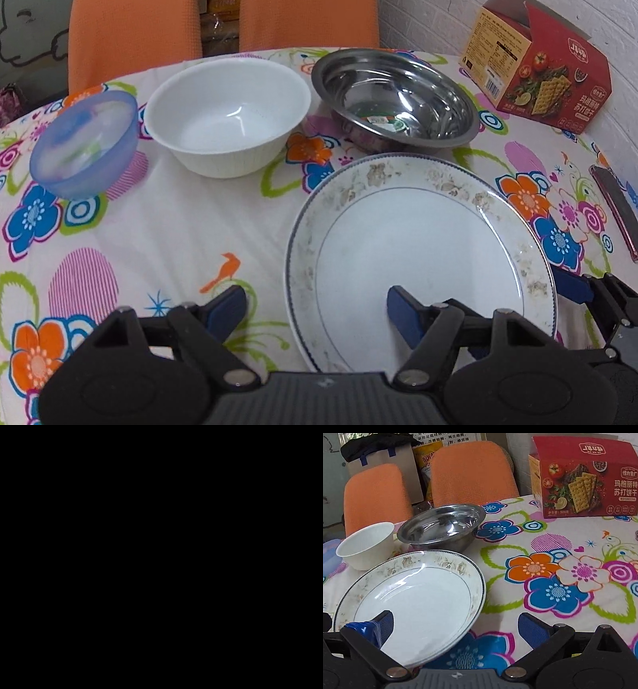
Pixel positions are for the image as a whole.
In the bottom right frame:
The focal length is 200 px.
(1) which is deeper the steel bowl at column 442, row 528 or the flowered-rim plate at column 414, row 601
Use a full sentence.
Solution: Depth comparison of the steel bowl at column 442, row 528 and the flowered-rim plate at column 414, row 601: the farther is the steel bowl.
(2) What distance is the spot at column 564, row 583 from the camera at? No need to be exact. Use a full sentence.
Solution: The camera sees the spot at column 564, row 583 at a depth of 22cm.
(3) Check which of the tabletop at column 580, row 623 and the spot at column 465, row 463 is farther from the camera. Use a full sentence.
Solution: Between the tabletop at column 580, row 623 and the spot at column 465, row 463, the object deeper in the scene is the spot at column 465, row 463.
